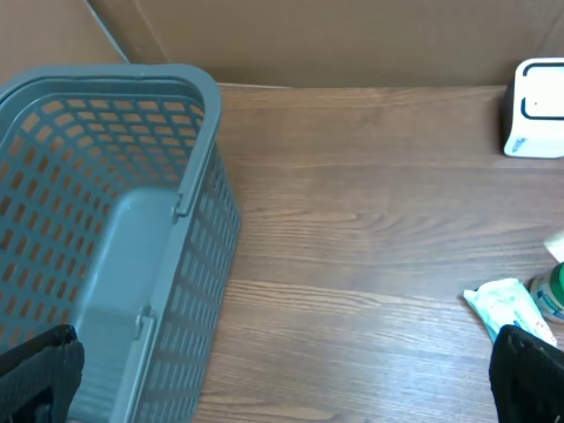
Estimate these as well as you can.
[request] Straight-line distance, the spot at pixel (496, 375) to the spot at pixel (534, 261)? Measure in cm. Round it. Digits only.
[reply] 53
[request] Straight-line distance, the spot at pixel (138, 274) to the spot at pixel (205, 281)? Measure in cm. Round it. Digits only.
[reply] 22
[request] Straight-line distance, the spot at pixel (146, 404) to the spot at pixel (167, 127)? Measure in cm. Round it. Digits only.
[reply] 32
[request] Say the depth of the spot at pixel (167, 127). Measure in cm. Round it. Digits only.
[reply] 49
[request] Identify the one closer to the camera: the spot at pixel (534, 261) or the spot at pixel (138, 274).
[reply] spot at pixel (534, 261)
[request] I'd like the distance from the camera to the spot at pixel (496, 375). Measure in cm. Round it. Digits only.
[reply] 10
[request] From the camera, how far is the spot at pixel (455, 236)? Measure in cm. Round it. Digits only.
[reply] 57
